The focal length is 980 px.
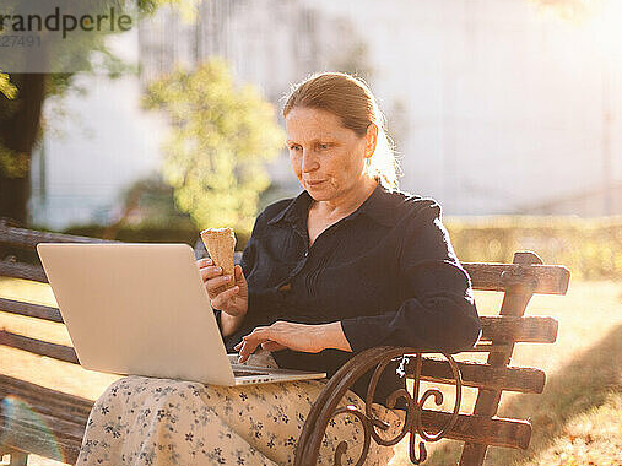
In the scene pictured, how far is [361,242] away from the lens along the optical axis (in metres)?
2.67

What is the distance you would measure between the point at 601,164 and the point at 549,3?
2014 cm

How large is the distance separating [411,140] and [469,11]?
4.55 meters

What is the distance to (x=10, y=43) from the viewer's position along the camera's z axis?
11.4 metres

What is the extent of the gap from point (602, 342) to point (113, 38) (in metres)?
8.17

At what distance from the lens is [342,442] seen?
237 centimetres

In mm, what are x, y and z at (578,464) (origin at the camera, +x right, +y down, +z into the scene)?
(1203, 1040, 4387)

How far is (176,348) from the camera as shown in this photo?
2259mm

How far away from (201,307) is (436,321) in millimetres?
575

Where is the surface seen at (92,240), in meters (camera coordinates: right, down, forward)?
(-0.90, 0.03, 4.03)

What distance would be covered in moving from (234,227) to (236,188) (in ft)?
8.61

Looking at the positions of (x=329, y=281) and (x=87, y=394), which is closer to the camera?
(x=329, y=281)

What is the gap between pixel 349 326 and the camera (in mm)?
2403

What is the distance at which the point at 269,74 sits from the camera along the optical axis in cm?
2599

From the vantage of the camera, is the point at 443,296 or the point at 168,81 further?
the point at 168,81

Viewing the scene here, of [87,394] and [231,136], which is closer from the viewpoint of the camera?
[87,394]

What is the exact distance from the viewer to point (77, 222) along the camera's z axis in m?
14.7

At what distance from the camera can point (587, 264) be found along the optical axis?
47.5 feet

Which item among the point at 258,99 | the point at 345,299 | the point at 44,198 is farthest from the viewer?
the point at 44,198

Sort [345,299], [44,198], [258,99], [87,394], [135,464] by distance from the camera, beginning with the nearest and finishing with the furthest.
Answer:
[135,464] → [345,299] → [87,394] → [258,99] → [44,198]

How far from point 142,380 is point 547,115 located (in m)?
27.6

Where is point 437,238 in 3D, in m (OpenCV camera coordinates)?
(0.33, 0.01, 2.52)

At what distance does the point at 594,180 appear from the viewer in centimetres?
2961
